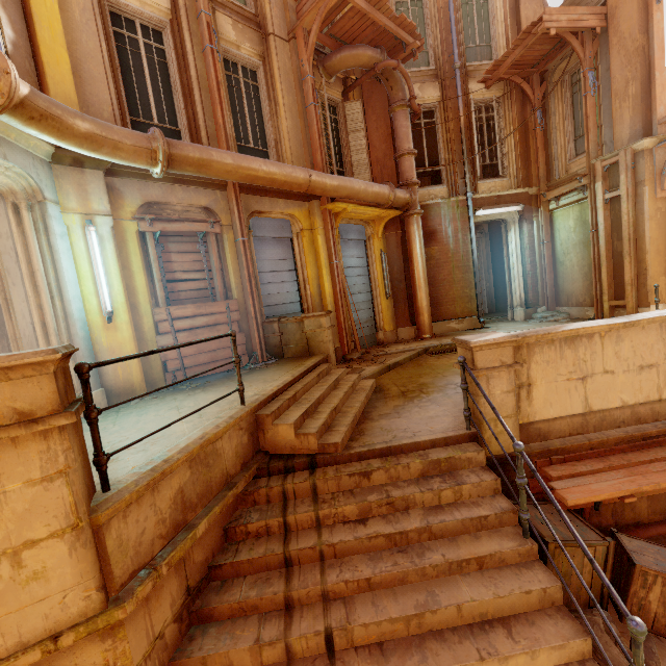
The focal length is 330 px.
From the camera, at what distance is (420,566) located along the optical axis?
10.4 ft

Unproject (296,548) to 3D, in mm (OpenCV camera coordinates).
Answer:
(-376, 2197, 3389)

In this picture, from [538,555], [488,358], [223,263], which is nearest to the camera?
[538,555]

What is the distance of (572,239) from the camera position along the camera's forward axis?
10.7 meters

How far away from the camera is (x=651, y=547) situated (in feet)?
11.7

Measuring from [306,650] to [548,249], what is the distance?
12.7m

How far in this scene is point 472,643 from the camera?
2771 mm

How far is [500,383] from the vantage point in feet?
13.6

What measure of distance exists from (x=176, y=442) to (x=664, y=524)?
20.3 feet

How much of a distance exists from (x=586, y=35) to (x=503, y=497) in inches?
481

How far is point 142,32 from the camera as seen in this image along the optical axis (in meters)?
6.65

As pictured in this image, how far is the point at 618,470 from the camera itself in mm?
3957

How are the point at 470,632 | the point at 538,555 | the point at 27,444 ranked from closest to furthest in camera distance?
1. the point at 27,444
2. the point at 470,632
3. the point at 538,555

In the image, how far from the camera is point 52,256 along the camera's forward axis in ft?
16.2

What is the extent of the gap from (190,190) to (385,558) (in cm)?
704

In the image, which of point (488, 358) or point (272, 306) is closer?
point (488, 358)

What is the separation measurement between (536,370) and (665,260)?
24.8 ft

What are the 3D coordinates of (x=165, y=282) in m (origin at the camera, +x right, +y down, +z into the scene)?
(-3.28, -0.99, 6.53)

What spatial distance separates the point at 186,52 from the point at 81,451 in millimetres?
8118

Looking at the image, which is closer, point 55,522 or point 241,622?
point 55,522

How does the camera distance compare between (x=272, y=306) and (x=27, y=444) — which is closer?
(x=27, y=444)

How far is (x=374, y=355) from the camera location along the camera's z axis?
9.43 m

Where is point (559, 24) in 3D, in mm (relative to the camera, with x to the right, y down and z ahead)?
(5809, -7919, 8547)
